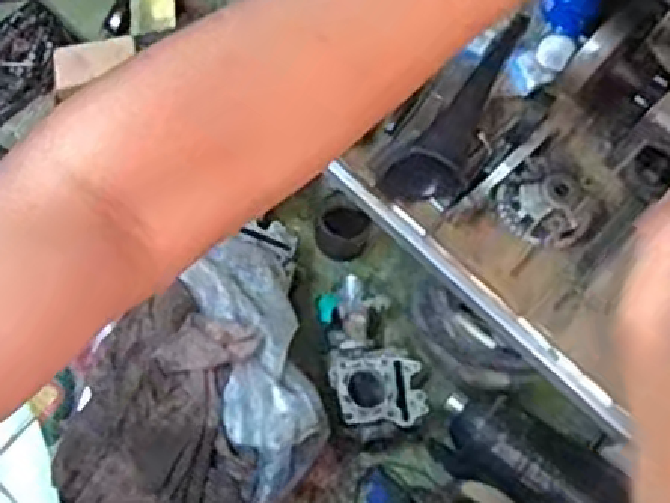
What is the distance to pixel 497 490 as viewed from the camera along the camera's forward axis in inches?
52.87

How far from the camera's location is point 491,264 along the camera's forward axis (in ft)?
3.240

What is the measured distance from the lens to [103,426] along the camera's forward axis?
1169 millimetres

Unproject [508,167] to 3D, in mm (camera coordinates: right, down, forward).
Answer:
(184, -94, 992)

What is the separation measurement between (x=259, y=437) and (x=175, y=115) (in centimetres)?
92.1

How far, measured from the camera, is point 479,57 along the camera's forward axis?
102.2 cm

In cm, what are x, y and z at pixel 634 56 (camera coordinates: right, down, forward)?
(30.1, -20.3, 94.0)

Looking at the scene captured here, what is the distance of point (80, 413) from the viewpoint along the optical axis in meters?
1.188

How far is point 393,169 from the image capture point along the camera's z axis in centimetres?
97.7

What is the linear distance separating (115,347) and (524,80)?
0.644 meters

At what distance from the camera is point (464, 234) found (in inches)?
39.09

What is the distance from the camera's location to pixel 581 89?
36.99 inches

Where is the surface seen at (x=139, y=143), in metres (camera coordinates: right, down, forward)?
(-0.070, -0.039, 0.306)

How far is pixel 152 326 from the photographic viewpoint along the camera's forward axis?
1.224 m

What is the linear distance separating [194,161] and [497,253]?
2.323 feet
